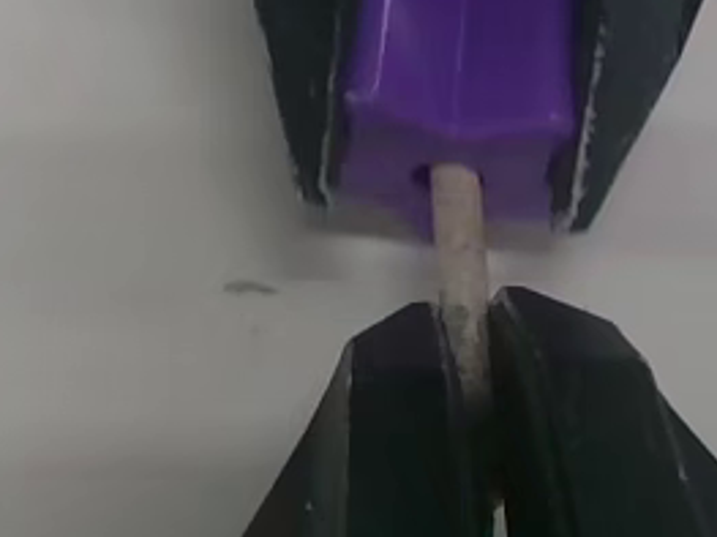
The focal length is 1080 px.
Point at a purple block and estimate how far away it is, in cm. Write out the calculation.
Position in the image: (462, 80)
Edge pixels: (355, 43), (569, 64)
Size in pixels = √((569 − 355)² + (64 − 43)²) = 215 px
Real size ≈ 2.0 cm
Distance = focal length × real size ÷ size in pixels = 1080 × 2.0 ÷ 215 = 10.0 cm
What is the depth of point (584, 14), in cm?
9.7
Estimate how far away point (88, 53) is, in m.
0.135
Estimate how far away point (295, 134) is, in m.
0.101
